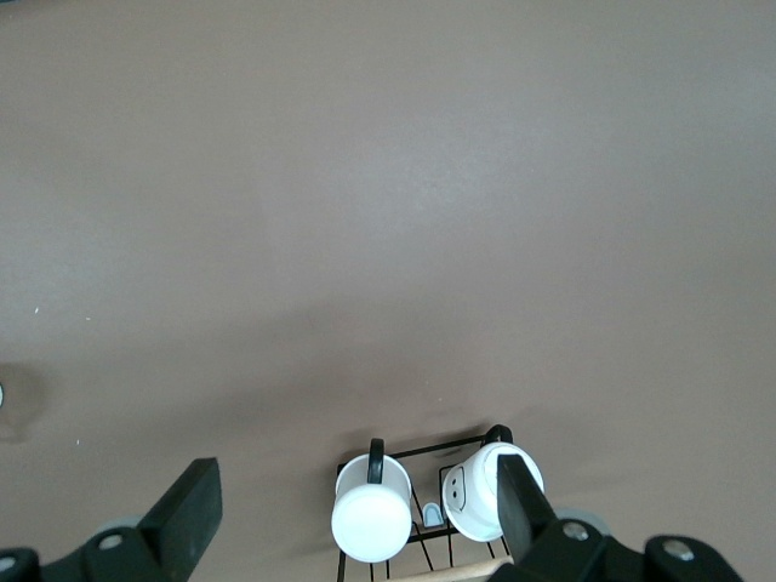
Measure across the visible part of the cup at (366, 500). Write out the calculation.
Actual span ≈ 7.8 cm
Opposite edges: (336, 500), (409, 500)
Span in pixels = 409 - 336 = 73 px
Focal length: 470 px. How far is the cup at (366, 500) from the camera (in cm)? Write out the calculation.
Depth = focal length × actual span / span in pixels = 470 × 7.8 / 73 = 50.2 cm
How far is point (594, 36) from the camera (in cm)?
58.9
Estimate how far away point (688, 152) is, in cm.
61.4
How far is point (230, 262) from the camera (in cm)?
61.2
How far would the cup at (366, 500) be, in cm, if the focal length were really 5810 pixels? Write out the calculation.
Depth = focal length × actual span / span in pixels = 5810 × 7.8 / 73 = 620.8 cm
